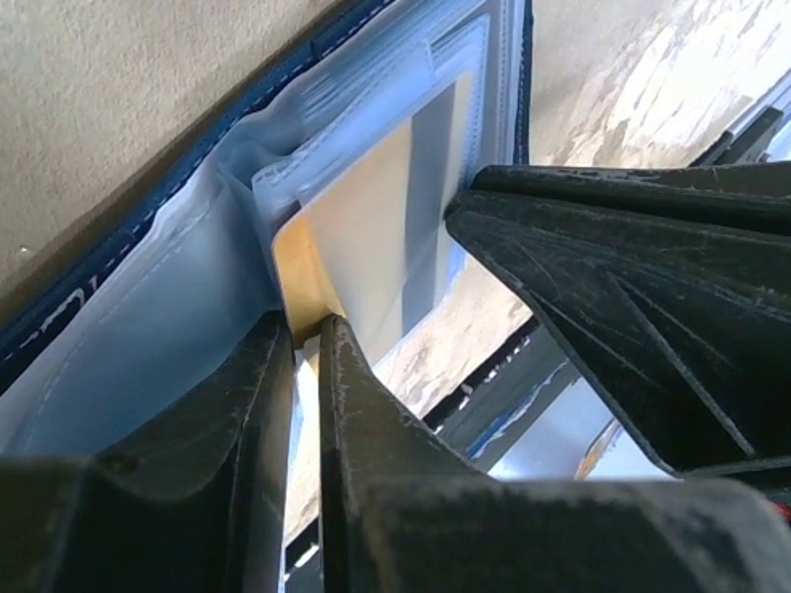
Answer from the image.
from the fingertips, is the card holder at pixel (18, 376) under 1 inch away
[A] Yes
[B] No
[B] No
